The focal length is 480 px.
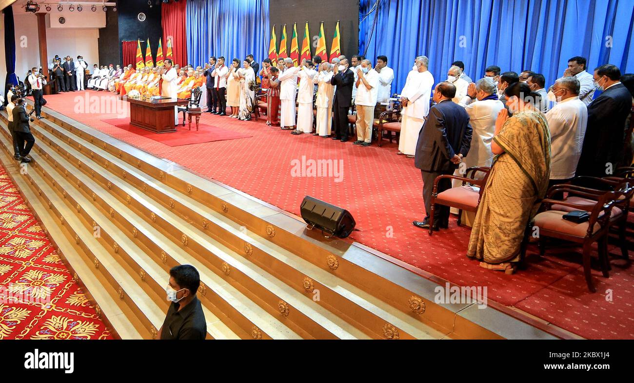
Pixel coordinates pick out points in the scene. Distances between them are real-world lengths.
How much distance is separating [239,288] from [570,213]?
2560 millimetres

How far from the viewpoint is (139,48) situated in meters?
18.4

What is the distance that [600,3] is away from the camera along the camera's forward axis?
6535mm

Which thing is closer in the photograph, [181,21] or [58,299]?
[58,299]

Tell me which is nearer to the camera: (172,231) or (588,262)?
(588,262)

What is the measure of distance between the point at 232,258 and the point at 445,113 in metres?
2.21

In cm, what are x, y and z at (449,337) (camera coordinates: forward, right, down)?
(288, 79, 87)

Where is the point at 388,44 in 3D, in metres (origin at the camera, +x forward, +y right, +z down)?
(9.52, 1.41, -2.90)

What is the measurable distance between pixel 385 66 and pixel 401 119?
3.86 ft

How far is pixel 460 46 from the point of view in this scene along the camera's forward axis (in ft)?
27.2

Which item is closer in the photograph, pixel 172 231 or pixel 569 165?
pixel 569 165

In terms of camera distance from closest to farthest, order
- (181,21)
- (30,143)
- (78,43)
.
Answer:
(30,143) < (181,21) < (78,43)

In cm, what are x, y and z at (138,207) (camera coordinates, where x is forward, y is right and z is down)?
(582, -215, 19)

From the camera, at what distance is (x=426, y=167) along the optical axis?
4137 mm

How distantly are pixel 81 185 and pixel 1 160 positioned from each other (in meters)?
4.13

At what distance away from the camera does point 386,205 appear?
490 cm

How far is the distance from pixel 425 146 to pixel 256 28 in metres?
10.8

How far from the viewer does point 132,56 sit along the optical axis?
749 inches

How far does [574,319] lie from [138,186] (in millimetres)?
5282

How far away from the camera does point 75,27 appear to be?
1988 centimetres

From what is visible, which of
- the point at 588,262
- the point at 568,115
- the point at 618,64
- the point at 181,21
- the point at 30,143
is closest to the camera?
the point at 588,262

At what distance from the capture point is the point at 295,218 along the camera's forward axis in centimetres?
444

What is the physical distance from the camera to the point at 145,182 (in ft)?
20.1
